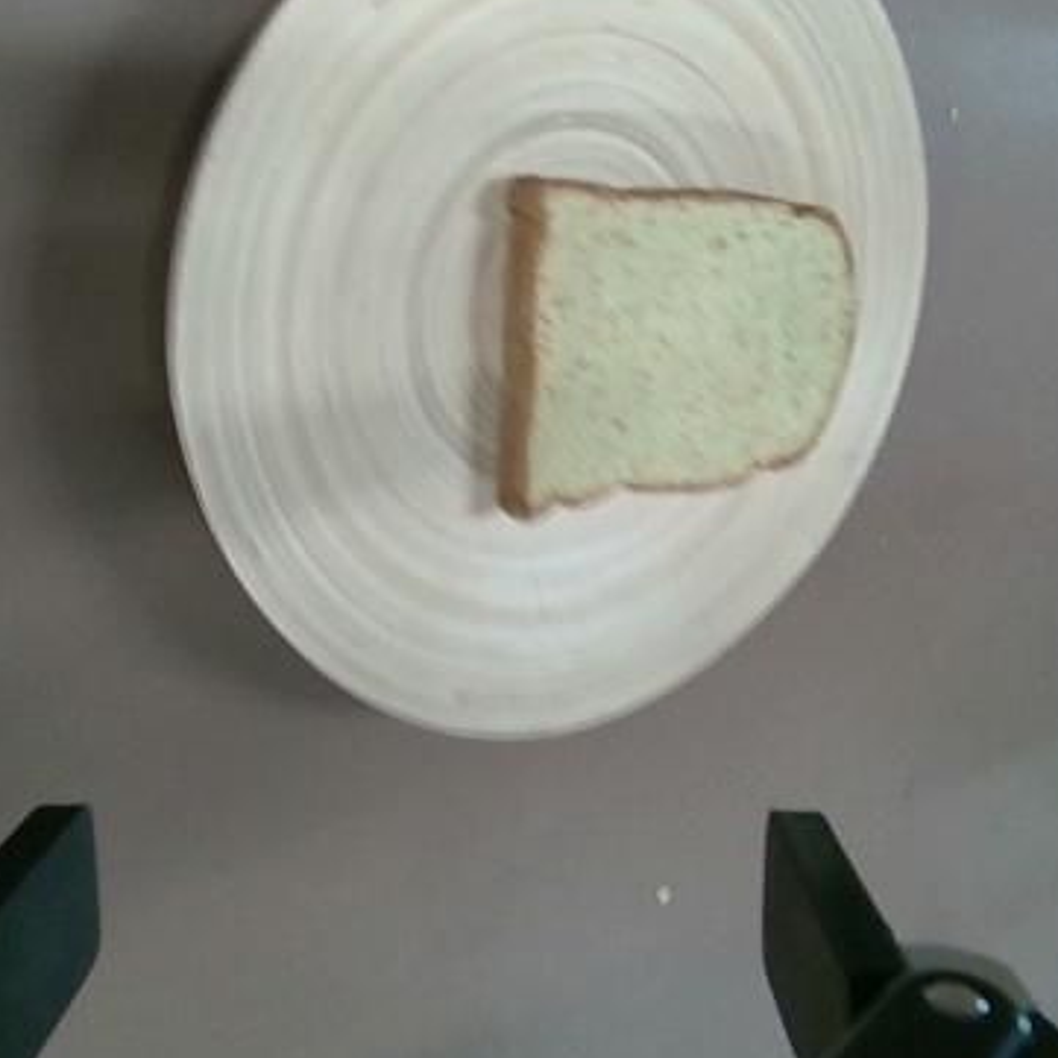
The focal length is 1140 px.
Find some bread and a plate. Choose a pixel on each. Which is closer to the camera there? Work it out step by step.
Bread: at (678, 320), depth ~ 41.4 cm
Plate: at (605, 4), depth ~ 37.4 cm
Comparison: 37.4 < 41.4
Closer to the camera: plate
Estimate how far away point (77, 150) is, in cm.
32.2
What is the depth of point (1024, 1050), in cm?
10.0
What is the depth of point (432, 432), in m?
0.398
